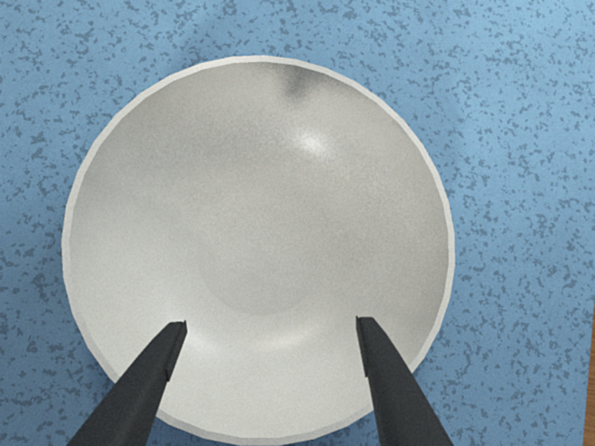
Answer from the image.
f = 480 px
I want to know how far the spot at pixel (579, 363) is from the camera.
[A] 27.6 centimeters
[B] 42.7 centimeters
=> [A] 27.6 centimeters
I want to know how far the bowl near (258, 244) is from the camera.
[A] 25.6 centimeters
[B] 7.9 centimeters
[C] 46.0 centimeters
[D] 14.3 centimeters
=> [A] 25.6 centimeters
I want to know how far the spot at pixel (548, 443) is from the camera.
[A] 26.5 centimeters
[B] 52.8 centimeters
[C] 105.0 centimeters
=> [A] 26.5 centimeters
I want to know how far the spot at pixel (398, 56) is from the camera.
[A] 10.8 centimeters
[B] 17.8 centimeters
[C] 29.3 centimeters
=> [C] 29.3 centimeters
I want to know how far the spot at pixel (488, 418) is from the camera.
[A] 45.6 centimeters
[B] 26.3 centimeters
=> [B] 26.3 centimeters
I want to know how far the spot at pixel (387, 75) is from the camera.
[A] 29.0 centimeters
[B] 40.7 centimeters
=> [A] 29.0 centimeters
